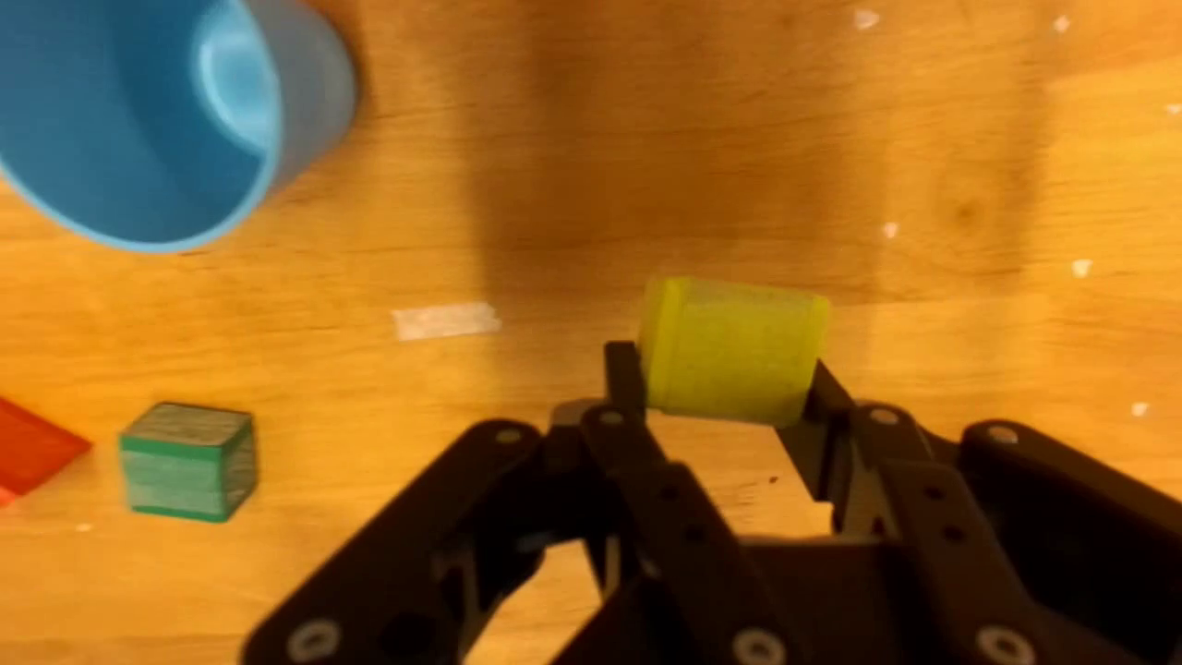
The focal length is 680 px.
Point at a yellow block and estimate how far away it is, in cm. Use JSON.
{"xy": [739, 356], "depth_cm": 14.3}
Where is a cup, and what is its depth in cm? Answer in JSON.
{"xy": [157, 130], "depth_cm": 22.9}
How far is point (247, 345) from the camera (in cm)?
29.0
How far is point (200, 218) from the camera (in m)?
0.200
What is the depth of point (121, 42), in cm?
21.8
